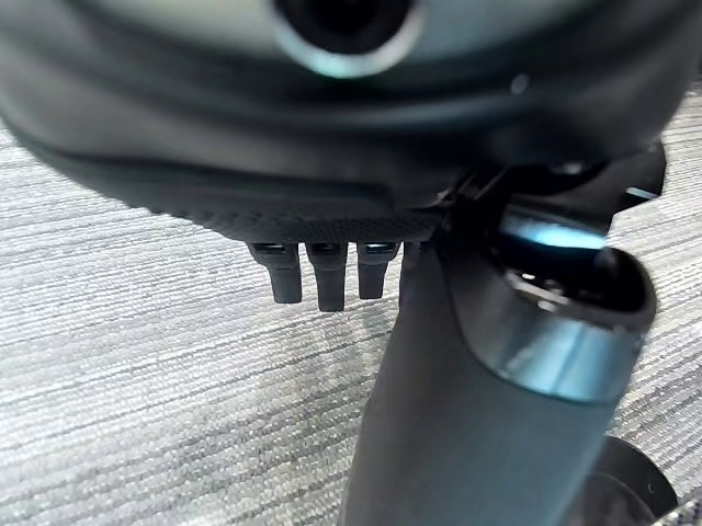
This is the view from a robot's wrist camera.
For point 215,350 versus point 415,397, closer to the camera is point 415,397.
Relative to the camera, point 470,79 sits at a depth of 43 millimeters.
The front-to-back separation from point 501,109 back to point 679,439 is 174 millimeters.
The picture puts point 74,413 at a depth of 176 millimeters.
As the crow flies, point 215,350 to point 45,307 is 112 millimeters.
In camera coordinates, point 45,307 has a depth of 212 millimeters.
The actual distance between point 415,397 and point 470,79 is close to 56 millimeters.
